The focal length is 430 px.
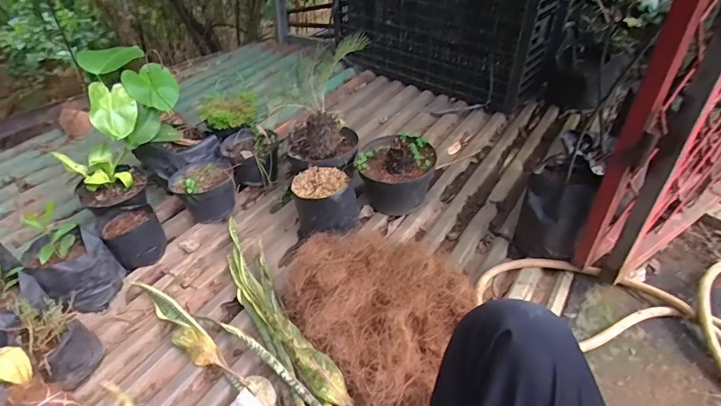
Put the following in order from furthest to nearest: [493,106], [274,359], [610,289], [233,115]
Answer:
[493,106], [233,115], [610,289], [274,359]

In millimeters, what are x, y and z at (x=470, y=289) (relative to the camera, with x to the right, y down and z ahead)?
(236, 186, 916)

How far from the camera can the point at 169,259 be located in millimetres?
1095

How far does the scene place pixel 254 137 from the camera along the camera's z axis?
4.254 ft

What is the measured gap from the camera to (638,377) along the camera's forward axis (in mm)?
802

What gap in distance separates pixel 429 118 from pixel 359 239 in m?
0.77

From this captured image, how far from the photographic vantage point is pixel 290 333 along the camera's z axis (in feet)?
2.77

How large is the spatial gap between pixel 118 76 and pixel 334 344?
2.995 feet

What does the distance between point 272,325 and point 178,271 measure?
0.35 metres

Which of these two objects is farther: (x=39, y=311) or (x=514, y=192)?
(x=514, y=192)

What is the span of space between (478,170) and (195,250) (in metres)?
0.86

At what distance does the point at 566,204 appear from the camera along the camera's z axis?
883mm

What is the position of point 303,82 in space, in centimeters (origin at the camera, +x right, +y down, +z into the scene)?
(-15.2, -32.0, 113.5)

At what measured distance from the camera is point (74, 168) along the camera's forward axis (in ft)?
3.45

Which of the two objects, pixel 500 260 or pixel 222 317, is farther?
pixel 500 260

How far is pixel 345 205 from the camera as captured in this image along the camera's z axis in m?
1.04

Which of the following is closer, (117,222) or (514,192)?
(117,222)

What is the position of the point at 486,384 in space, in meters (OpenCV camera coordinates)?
(0.115, 0.166, 0.390)

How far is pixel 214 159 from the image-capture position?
4.082 ft

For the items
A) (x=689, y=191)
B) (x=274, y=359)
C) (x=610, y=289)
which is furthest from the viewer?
(x=689, y=191)

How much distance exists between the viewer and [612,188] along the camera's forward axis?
0.83m

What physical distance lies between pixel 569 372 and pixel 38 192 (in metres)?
1.54

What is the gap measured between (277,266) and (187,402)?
1.163 feet
